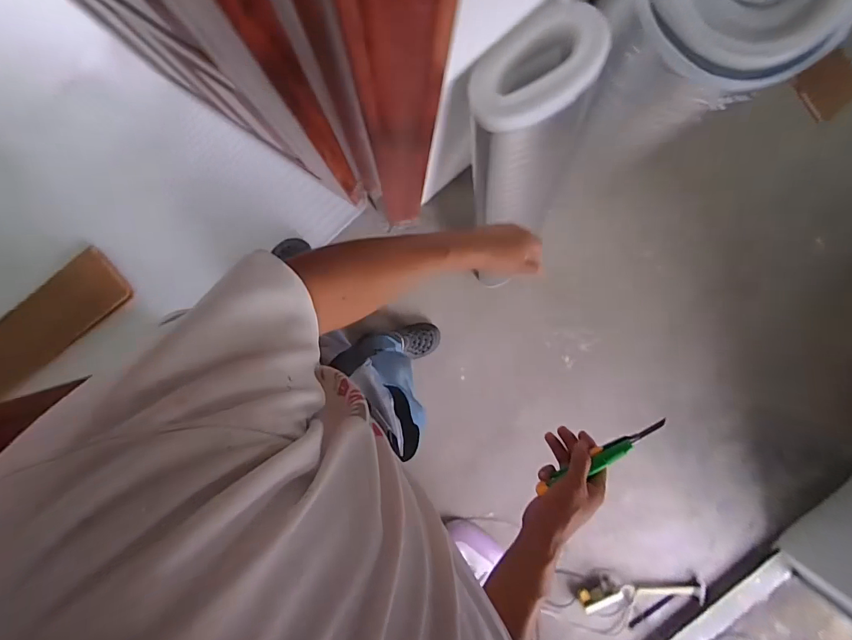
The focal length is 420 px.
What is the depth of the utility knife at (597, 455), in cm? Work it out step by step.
Edge pixels: (537, 495), (665, 421)
True size across the line of sight ≈ 19.4 cm
Size in pixels = sqrt((665 - 537)^2 + (495 - 421)^2) = 148 px
Distance = focal length * true size / size in pixels = 420 * 19.4 / 148 = 55.1 cm
